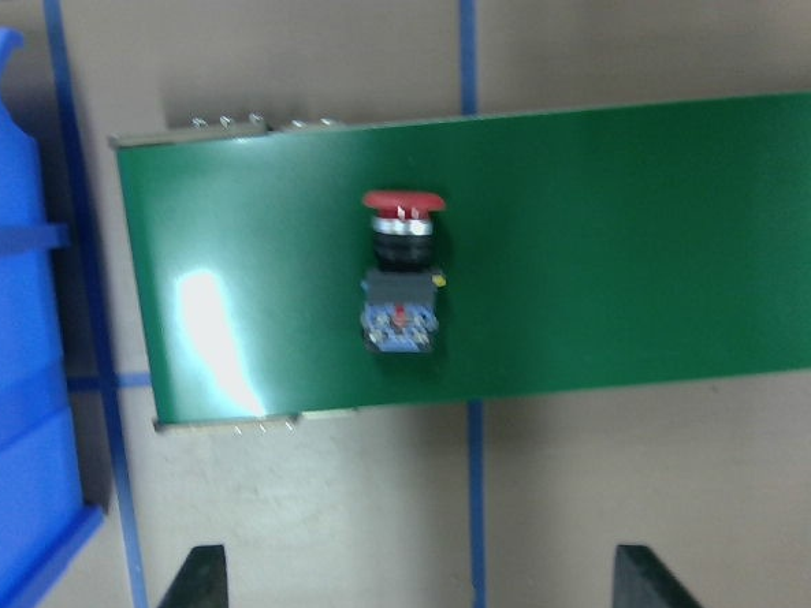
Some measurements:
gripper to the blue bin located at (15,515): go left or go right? left
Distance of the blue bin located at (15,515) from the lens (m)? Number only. 0.343
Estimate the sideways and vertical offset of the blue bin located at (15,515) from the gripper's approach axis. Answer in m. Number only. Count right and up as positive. [-0.210, -0.063]
